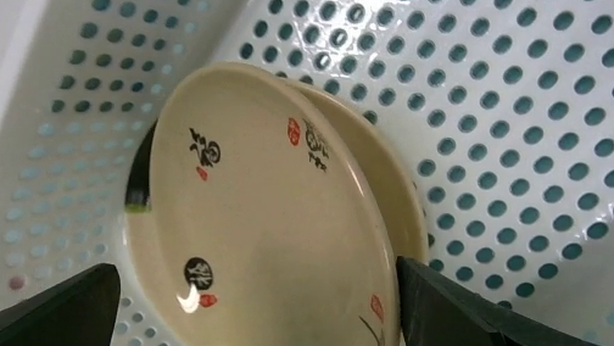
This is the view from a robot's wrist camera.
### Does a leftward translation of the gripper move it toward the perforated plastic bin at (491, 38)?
No

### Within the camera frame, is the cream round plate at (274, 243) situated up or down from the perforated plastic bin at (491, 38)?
Down

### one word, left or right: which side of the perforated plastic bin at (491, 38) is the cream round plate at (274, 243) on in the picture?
Left

